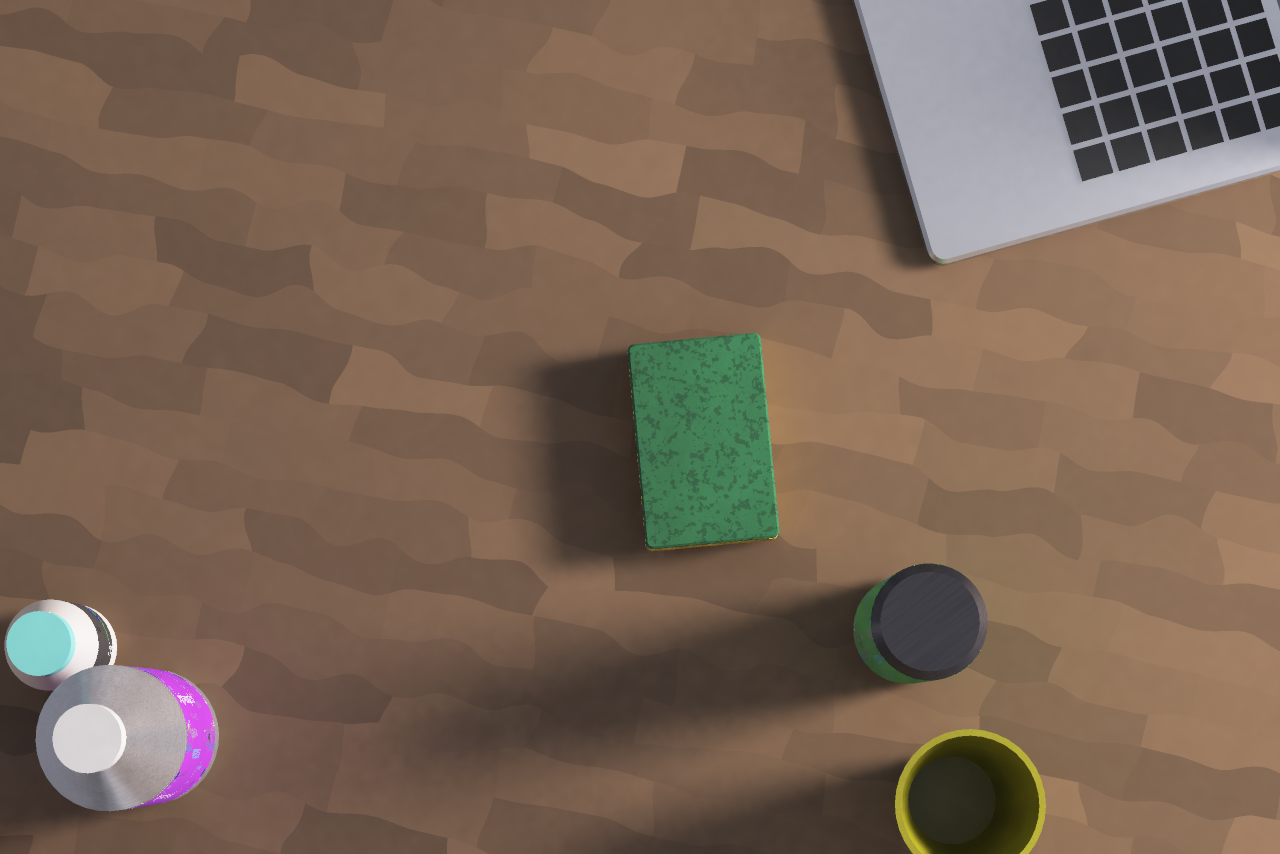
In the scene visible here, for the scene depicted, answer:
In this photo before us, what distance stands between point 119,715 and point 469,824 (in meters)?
0.230

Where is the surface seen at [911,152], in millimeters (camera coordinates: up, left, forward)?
(136, -134, 1648)

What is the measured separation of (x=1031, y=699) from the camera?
1.636m

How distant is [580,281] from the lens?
165.4 cm

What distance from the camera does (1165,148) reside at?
5.403 feet

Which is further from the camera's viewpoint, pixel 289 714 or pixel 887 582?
pixel 289 714

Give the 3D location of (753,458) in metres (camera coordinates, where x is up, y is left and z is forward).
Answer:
(-0.015, -0.055, 1.619)

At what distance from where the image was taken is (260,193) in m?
1.658

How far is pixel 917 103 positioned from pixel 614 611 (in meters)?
0.293

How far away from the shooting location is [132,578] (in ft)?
5.385

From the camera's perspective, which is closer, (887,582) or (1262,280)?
(887,582)

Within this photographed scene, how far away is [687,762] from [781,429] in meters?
0.170

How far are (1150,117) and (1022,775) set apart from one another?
0.337 meters

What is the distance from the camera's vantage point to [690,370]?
162.2 centimetres

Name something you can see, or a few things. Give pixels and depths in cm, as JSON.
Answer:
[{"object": "sponge", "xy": [703, 442], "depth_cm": 161.9}, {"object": "bottle", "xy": [126, 737], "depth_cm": 146.4}]

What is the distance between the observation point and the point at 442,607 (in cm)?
164.0

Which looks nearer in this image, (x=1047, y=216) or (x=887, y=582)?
(x=887, y=582)

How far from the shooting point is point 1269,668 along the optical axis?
1.637 meters
